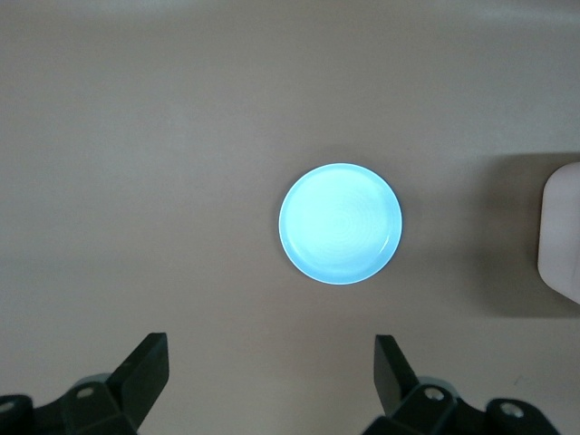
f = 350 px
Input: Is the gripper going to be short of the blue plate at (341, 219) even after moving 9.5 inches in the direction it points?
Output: Yes.
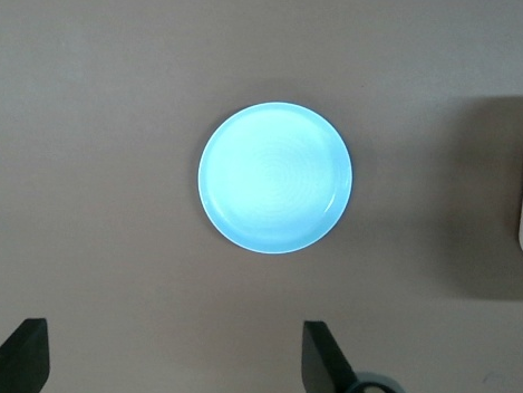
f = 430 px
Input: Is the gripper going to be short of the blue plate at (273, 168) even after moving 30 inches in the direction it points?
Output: No.
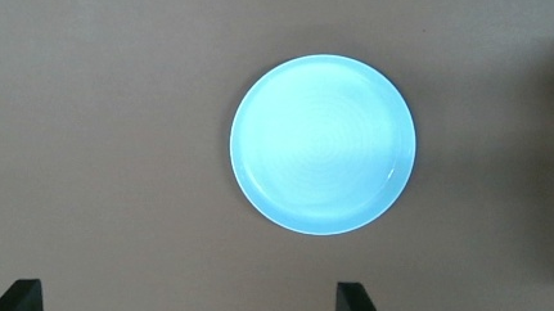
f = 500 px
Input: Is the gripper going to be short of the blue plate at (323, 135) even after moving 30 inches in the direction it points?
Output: No.
